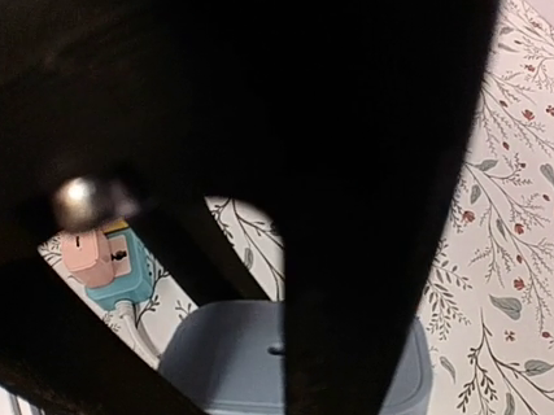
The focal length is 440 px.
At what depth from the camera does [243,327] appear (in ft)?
0.229

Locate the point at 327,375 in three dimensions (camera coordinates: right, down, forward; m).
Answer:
(0.004, 0.015, 0.038)

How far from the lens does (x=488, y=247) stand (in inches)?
14.39

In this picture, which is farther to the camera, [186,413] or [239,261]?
[239,261]

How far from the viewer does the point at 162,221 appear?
0.082 meters

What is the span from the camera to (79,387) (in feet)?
0.145

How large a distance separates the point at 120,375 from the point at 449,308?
33.9 centimetres

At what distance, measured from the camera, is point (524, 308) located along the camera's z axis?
33.8cm

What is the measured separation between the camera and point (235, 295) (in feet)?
0.287

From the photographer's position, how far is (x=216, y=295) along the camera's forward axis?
0.286ft

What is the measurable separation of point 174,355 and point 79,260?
0.247 meters

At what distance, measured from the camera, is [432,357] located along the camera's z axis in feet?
1.056

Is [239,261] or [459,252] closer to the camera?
[239,261]

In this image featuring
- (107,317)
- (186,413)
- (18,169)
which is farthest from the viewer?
(107,317)

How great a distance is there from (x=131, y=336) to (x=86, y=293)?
50mm

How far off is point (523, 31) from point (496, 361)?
450mm

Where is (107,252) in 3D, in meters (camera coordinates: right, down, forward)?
(-0.130, 0.034, 0.322)

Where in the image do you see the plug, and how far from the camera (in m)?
(120, 287), 0.319 m
